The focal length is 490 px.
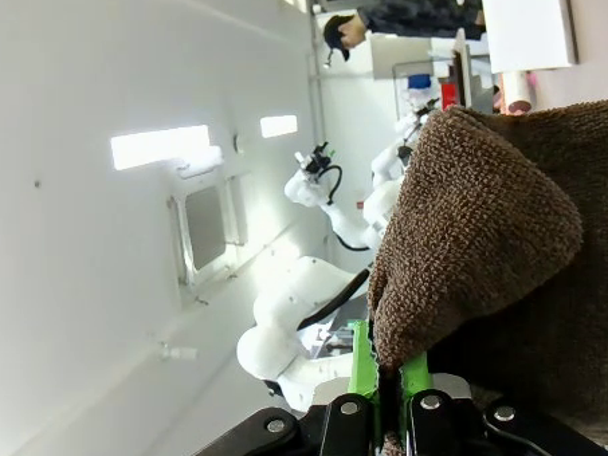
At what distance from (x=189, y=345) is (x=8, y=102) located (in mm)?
1941

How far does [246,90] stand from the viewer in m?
4.271

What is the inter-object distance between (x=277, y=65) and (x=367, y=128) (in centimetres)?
127.8

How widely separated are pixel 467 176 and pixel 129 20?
2996 mm

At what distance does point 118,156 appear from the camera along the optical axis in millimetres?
2545

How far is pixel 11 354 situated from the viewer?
1752mm

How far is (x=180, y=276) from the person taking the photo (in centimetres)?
309.4

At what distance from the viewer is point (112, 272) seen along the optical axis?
2449mm

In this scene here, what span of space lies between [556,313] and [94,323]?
2481 millimetres

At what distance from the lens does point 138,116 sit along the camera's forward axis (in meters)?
2.730

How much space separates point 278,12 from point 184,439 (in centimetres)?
449.3

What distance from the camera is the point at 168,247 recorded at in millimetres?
3001

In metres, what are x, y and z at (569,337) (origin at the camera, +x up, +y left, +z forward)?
(-0.030, -0.072, 0.118)

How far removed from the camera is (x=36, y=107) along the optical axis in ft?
6.436

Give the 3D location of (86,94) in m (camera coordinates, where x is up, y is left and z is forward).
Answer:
(0.683, 1.123, 2.294)

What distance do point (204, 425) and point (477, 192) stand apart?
3.424m

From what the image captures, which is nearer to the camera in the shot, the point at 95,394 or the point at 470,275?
the point at 470,275

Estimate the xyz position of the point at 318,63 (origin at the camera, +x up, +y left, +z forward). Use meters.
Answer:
(1.933, -0.180, 5.545)

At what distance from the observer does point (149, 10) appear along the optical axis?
2832mm

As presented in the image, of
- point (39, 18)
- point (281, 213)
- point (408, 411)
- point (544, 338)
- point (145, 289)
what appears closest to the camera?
point (408, 411)

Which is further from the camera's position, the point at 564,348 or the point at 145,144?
the point at 145,144

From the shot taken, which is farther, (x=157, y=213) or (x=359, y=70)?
(x=359, y=70)

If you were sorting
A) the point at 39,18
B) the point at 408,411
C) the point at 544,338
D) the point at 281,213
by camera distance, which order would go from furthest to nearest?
the point at 281,213, the point at 39,18, the point at 544,338, the point at 408,411
